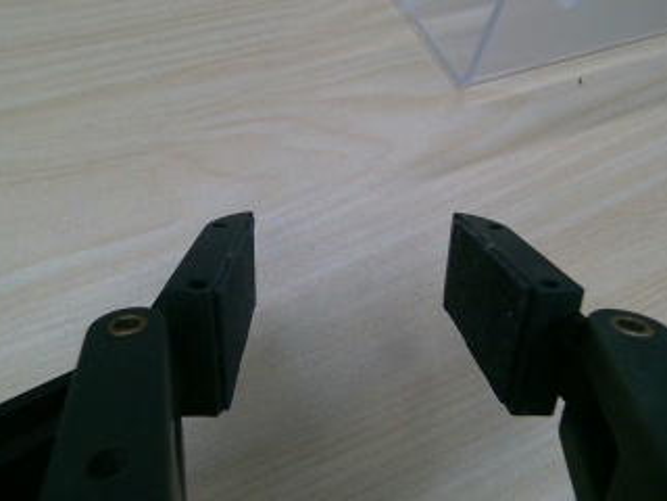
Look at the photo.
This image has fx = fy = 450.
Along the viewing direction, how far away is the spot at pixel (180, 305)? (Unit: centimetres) 7.3cm from the camera.
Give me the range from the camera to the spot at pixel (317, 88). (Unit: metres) The depth is 0.173m.
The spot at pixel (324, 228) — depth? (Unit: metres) That's 0.145m.
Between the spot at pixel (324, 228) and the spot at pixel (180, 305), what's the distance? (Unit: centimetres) About 7.7cm.
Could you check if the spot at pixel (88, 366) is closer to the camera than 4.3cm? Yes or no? No
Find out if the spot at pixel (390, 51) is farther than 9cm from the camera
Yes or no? Yes
